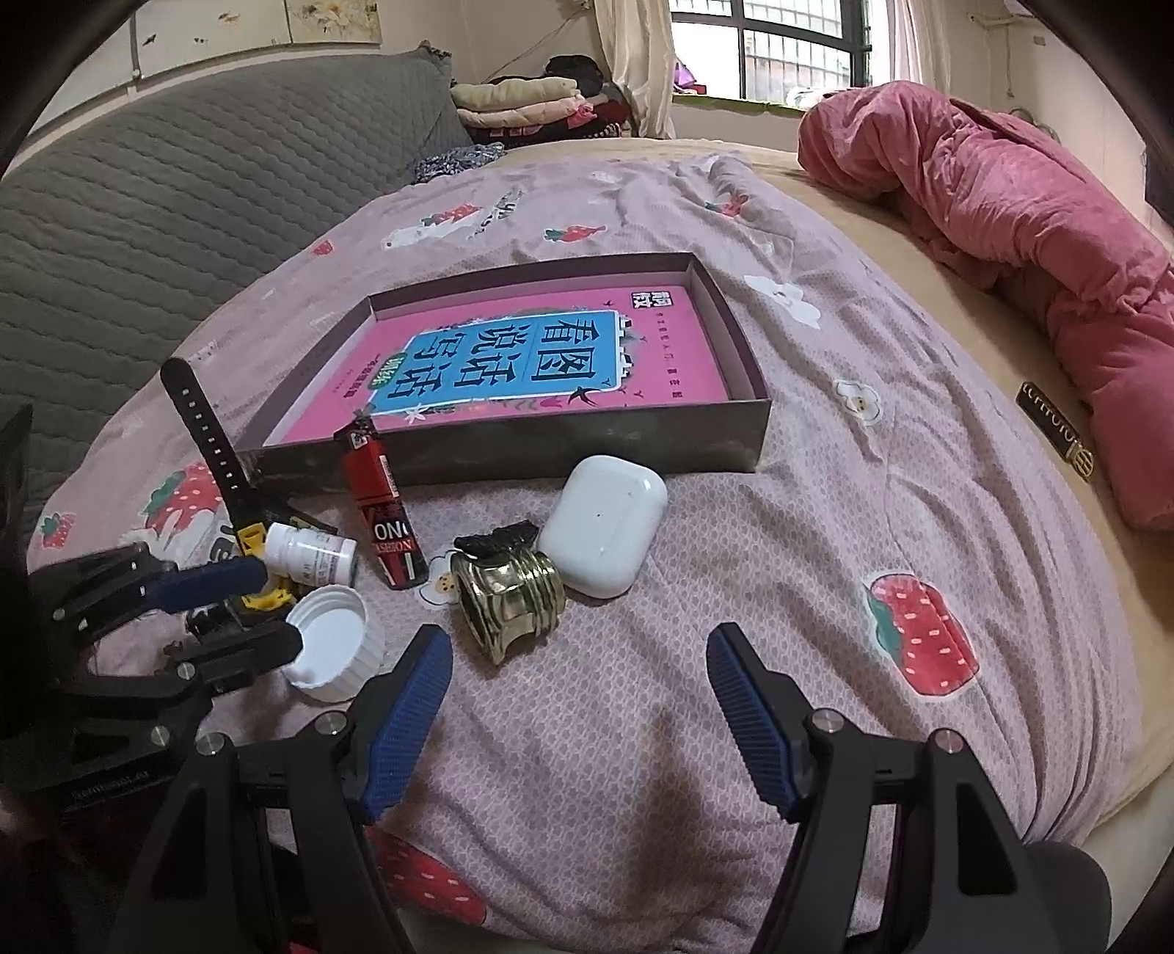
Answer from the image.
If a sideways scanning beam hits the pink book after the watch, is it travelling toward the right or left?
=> Right
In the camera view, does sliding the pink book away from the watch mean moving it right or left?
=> Right
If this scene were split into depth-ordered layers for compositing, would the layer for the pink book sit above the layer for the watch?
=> No
